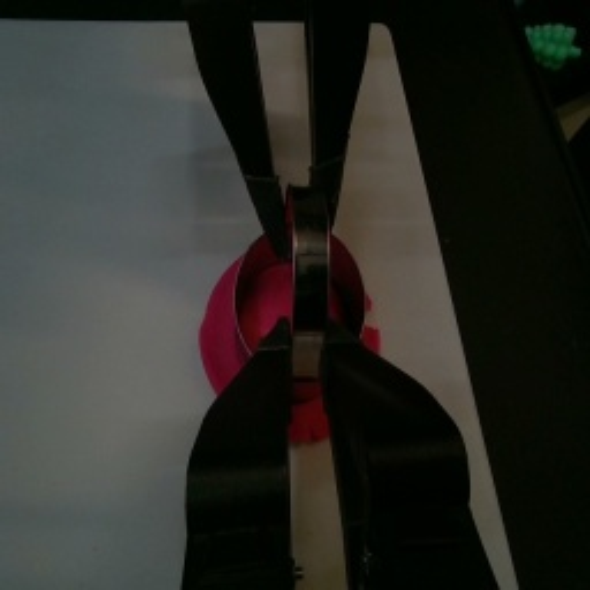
Operator: dist point (411, 164) to point (309, 330), in cm? A rough figure will do.
Robot: Best guess: 10 cm.
Operator: Estimate how far from the lens point (84, 84) is. Report lengths in cm. A rough figure will do.
Robot: 17 cm from the camera.
Operator: Along the viewing direction, how far away is point (309, 330), in cm? A rough figure will do.
Robot: Roughly 11 cm.
